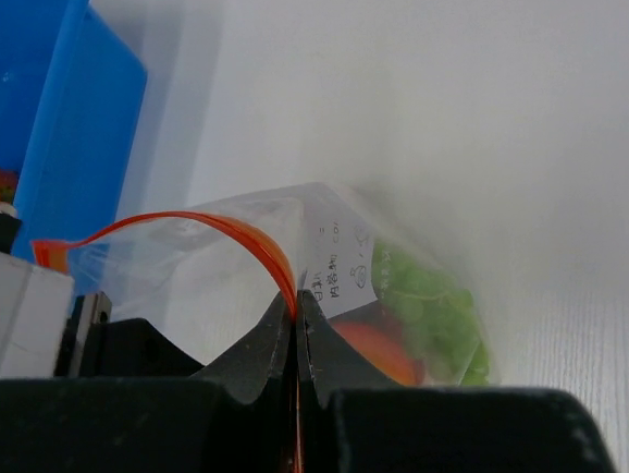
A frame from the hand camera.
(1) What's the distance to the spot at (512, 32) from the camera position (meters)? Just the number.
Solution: 0.36
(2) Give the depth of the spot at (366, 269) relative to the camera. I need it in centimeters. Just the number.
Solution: 33
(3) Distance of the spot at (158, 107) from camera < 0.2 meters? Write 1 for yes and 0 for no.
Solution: 0
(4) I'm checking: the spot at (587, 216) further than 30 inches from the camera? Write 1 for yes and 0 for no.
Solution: 0
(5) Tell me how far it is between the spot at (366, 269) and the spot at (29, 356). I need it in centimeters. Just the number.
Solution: 25
